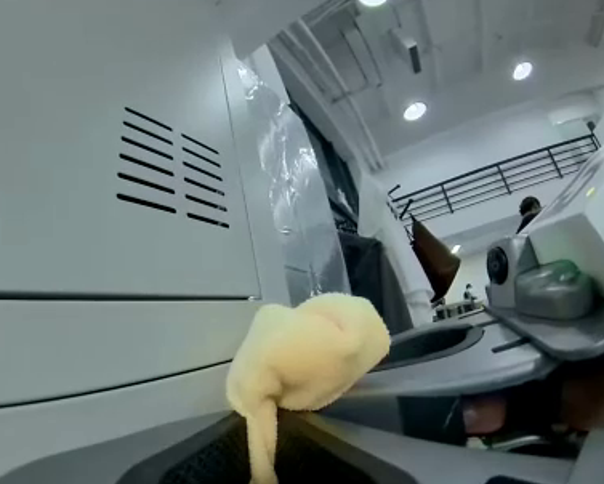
Estimate, in the real 3D scene, the distance from the surface at (175, 255) to the surface at (428, 199). Answer in millimeters.
=> 5986 mm
Depth reading at the surface at (428, 199), in millimeters?
=> 5276 mm
10000 mm: is the surface at (372, 146) farther than that from the camera?
=> nope
What depth does the camera see the surface at (136, 417) at, in millimeters?
=> 56 mm
Of the two, the surface at (282, 420) and the surface at (229, 167), which one is farther back?
=> the surface at (229, 167)
Next, the distance between the surface at (343, 435) and the surface at (229, 167). Answer in millimeters.
=> 167 mm
quick q: the surface at (175, 255) farther from cam than the surface at (343, 435)?
=> yep
In three-dimensional space, how far apart are the surface at (372, 146) and the surface at (282, 420), in millimeters?
=> 5764 mm
